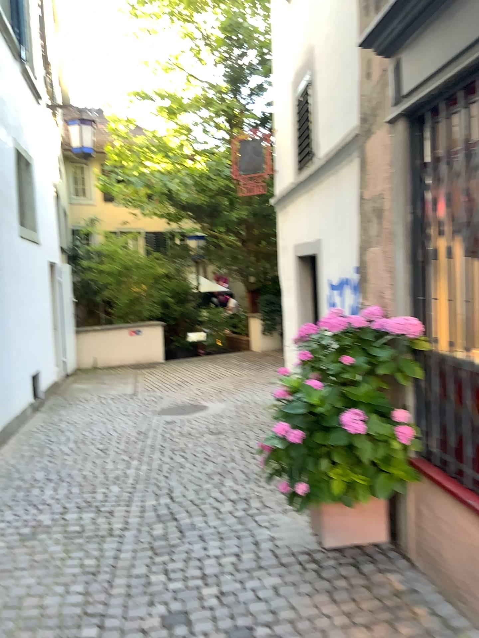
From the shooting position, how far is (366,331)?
273 centimetres

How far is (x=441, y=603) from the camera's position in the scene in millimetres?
2389

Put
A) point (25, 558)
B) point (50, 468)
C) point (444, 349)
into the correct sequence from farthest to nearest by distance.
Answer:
point (50, 468) → point (25, 558) → point (444, 349)

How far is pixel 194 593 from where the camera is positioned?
264 cm

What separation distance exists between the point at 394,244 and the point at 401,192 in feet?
0.88

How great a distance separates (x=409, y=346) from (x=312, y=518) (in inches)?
44.0

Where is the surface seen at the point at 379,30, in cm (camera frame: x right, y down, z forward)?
(71, -142, 269)

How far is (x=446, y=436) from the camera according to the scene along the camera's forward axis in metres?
2.56

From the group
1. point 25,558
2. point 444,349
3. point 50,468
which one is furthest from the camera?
point 50,468

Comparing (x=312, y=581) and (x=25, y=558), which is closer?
(x=312, y=581)

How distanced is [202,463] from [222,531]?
145cm

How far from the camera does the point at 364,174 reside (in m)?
3.45

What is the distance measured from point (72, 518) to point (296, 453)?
1803mm

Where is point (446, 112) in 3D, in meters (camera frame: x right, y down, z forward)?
(0.92, -0.89, 2.37)

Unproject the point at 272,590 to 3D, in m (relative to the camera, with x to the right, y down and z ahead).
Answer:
(0.16, 1.36, 2.60)

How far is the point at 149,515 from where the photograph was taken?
3652 mm

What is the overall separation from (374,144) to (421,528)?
2.18 metres

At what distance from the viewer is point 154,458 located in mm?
4996

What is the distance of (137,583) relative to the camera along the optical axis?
9.09 ft

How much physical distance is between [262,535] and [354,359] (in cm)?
127

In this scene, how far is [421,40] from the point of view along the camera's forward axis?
2.45 meters
